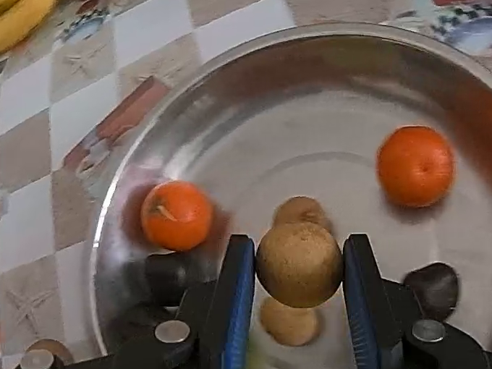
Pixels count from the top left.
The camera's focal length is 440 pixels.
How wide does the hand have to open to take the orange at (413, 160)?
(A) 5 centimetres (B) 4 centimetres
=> (B) 4 centimetres
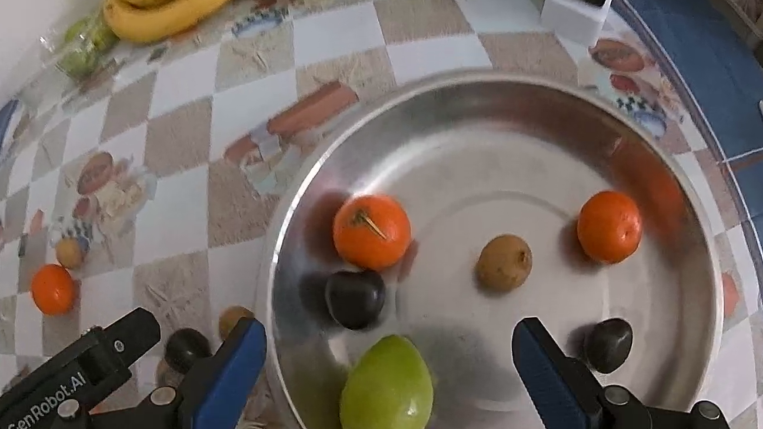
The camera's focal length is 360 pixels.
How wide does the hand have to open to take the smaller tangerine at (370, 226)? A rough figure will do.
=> 4 centimetres
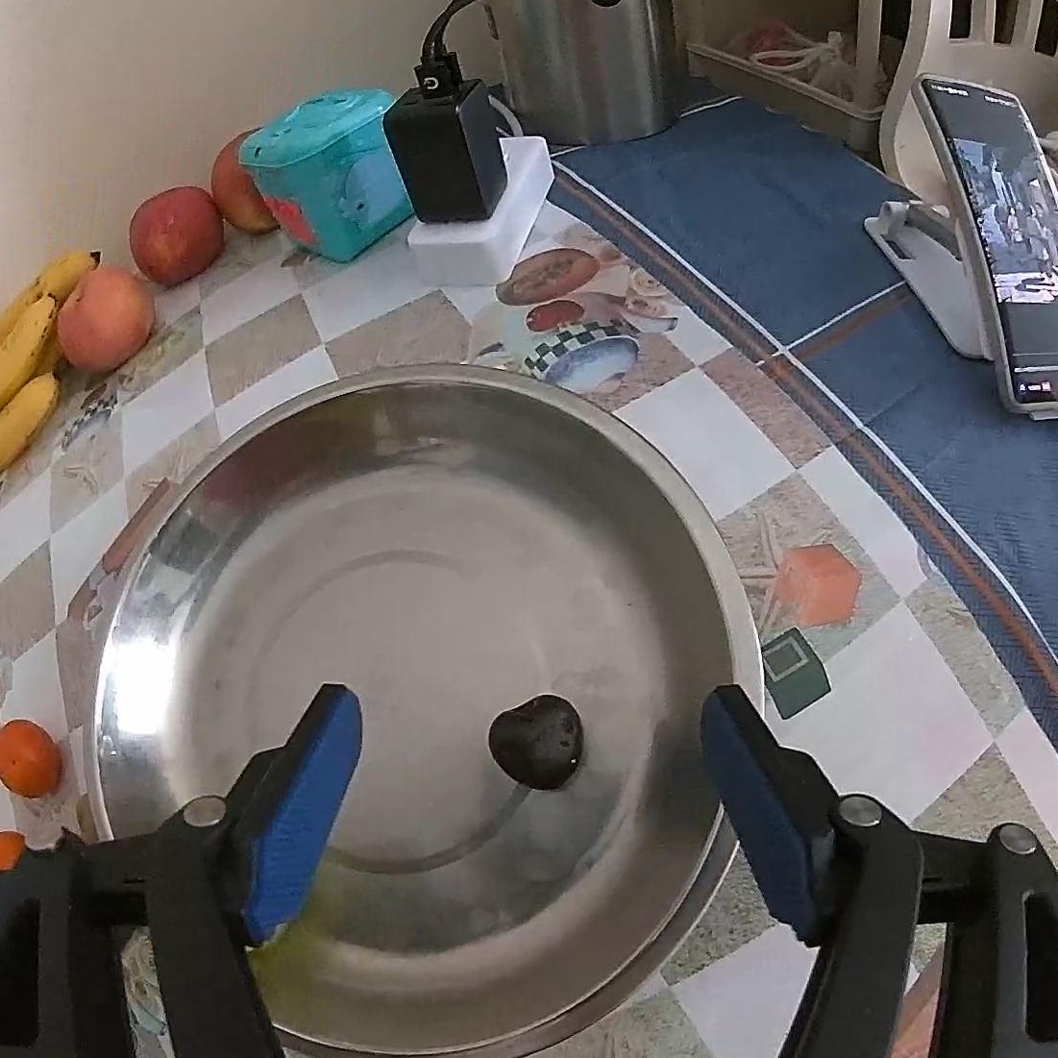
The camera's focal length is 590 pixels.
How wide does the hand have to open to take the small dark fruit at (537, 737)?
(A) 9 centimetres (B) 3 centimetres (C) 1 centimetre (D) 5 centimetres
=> (B) 3 centimetres
